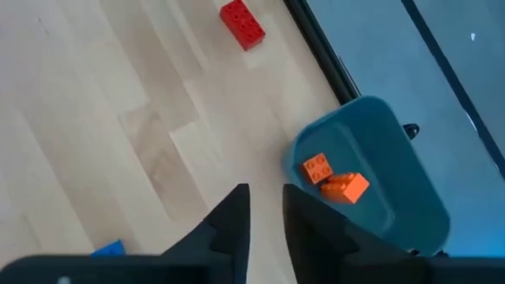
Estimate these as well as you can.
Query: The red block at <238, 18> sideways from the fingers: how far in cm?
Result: Probably 0.3 cm left.
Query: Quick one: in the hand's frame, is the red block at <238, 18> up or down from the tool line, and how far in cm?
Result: That's 9.7 cm up, gripper frame.
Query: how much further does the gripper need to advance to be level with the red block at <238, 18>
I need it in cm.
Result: Something like 32.7 cm.
